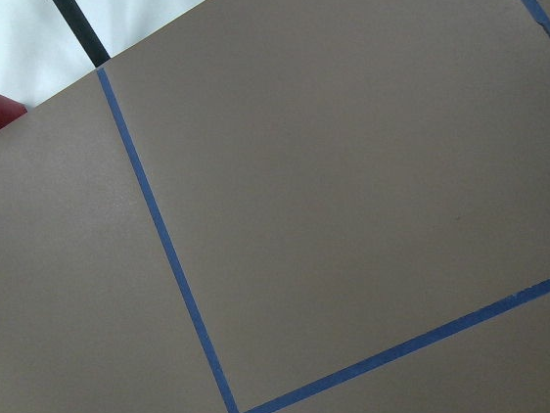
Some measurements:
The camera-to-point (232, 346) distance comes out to 42.9 cm.
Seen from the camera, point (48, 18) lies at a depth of 67.5 cm.
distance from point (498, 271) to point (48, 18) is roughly 68.4 cm
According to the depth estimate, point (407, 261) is 39.6 cm from the camera.
